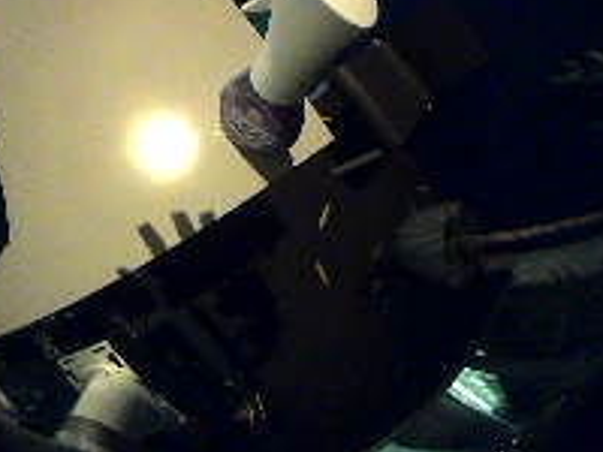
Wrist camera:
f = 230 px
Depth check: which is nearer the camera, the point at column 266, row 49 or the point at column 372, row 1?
The point at column 372, row 1 is in front.
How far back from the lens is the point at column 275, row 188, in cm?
Roughly 112.4 centimetres.
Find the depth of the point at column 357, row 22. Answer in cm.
Approximately 7.6 centimetres.
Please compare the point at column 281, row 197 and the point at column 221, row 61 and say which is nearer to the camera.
The point at column 221, row 61 is closer to the camera.
